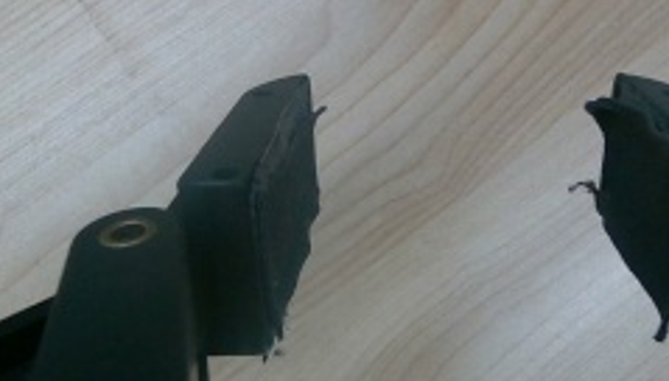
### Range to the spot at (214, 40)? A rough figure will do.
0.22 m.

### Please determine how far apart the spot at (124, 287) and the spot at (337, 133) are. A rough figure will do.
0.15 m.

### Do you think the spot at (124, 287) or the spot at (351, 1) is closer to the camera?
The spot at (124, 287).

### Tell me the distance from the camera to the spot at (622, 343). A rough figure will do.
0.20 m.

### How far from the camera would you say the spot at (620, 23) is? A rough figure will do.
0.21 m.

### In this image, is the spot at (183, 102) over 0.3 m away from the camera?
No.

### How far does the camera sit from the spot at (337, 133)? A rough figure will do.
0.21 m.

